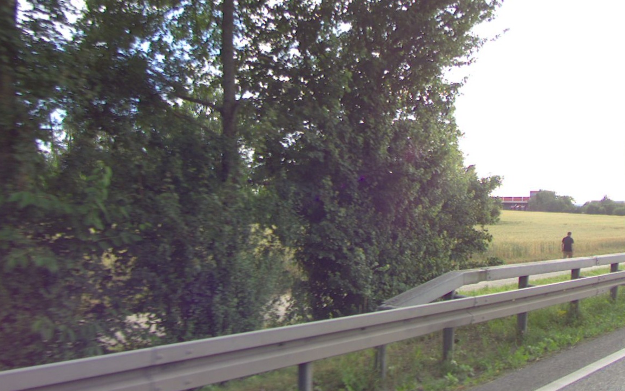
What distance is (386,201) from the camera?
8566 mm

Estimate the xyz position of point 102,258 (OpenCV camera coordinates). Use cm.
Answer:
(-221, 64, 545)

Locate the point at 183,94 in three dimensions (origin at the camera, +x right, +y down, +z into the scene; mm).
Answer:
(-1925, -1445, 7902)

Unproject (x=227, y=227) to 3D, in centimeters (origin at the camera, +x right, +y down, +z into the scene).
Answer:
(-103, 37, 642)

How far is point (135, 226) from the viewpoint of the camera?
18.3 feet

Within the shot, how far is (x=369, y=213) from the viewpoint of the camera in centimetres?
819

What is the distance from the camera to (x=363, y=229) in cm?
809

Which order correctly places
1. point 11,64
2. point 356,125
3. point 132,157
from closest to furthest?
point 11,64
point 132,157
point 356,125

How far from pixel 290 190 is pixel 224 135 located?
1.24 m

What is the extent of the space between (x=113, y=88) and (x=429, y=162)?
528 cm

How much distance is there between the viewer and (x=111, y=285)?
5513 mm

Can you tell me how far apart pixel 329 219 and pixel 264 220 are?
1124 millimetres

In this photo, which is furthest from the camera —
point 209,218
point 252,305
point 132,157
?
point 252,305

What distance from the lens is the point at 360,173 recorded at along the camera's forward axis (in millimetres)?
8242

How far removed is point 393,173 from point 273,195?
6.26ft

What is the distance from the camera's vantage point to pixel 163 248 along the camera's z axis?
5556 mm

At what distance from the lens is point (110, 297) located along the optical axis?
6026 mm

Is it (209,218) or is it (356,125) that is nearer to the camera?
(209,218)

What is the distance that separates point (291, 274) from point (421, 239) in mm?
2645

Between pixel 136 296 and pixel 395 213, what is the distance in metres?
4.29

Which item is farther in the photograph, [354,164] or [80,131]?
[354,164]

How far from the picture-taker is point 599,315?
31.8ft

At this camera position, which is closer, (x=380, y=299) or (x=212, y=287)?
(x=212, y=287)
